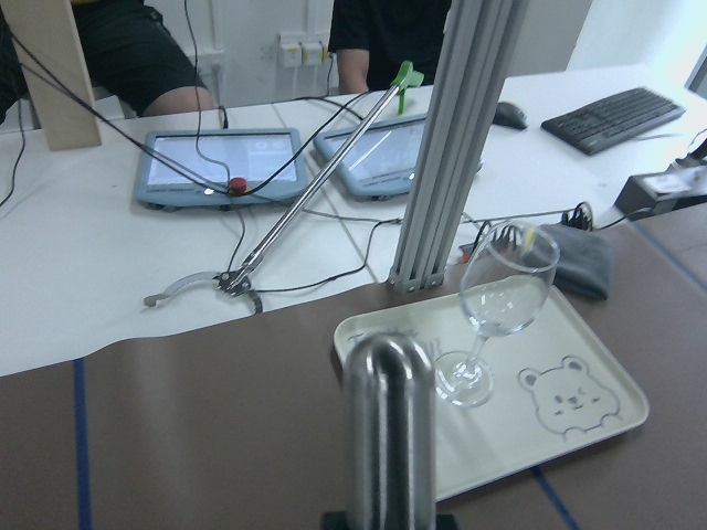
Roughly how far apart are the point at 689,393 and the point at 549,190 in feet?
1.80

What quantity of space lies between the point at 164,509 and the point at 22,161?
2.649 feet

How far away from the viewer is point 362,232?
35.46 inches

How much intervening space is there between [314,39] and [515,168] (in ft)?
5.41

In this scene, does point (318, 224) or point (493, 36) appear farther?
point (318, 224)

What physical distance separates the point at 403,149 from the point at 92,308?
25.87 inches

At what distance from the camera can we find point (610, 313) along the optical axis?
0.67 metres

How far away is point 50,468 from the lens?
1.504 ft

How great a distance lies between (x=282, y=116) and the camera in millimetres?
1161

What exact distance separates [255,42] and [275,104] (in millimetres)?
1297

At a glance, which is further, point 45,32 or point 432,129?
point 45,32

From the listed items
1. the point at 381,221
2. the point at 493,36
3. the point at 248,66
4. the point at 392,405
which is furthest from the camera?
the point at 248,66

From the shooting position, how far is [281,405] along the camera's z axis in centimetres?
52.7

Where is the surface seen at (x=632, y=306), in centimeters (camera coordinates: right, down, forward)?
(37.0, 5.1, 68.3)

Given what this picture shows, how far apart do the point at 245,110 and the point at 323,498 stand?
3.004 ft

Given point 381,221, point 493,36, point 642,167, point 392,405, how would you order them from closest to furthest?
point 392,405
point 493,36
point 381,221
point 642,167

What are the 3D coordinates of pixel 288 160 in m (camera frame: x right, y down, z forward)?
(-0.125, -0.206, 0.986)

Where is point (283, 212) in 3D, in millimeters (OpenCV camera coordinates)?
(-125, -98, 909)

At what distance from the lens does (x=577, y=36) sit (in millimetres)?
2139

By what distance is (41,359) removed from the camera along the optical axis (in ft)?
2.17

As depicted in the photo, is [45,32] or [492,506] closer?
[492,506]

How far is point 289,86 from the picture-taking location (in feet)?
8.25

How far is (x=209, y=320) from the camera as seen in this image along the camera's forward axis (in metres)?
0.73
